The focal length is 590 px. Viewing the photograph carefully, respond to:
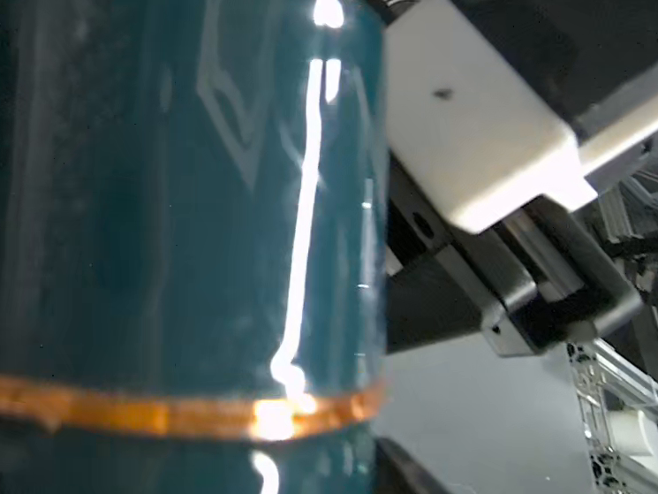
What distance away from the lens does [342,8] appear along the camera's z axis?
71 mm

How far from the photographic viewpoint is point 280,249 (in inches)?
2.61

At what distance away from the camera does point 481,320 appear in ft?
0.639

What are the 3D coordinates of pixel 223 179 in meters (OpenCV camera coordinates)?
(-0.011, -0.006, 0.061)

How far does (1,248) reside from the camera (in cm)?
5.4

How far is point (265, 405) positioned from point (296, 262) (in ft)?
0.047

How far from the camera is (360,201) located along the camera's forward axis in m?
0.077

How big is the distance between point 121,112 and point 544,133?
9.0 cm

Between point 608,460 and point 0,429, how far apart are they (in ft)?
2.467

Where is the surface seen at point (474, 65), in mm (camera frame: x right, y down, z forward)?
(27, -34, 130)

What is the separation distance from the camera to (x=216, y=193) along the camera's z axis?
0.061 metres

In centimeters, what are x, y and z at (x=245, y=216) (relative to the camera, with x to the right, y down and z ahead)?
(-0.9, -0.3, 6.3)

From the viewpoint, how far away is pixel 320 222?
0.231ft

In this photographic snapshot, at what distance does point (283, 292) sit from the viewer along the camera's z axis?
0.220 feet

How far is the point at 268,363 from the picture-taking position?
6.6 cm
